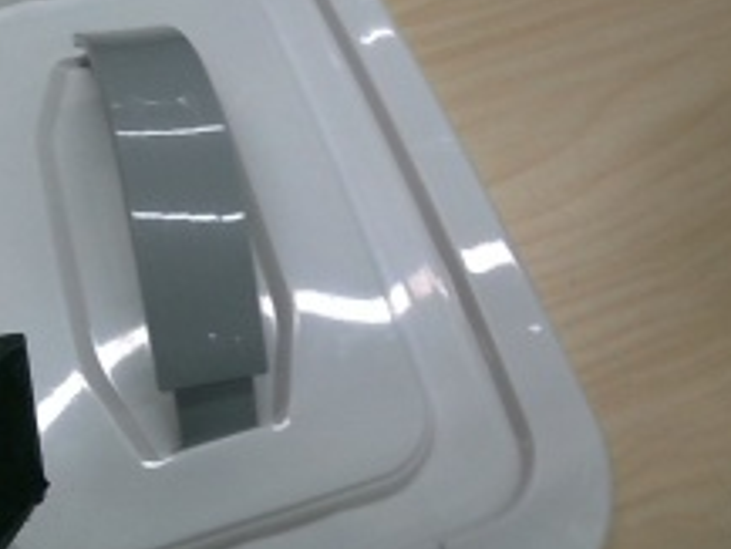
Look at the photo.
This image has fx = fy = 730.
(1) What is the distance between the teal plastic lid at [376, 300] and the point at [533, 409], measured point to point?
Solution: no teal plastic lid visible
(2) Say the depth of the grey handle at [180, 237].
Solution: 6 inches
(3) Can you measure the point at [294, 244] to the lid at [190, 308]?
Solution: 2 inches
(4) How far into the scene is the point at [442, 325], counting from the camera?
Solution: 7 inches
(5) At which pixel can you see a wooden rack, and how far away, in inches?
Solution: no wooden rack visible
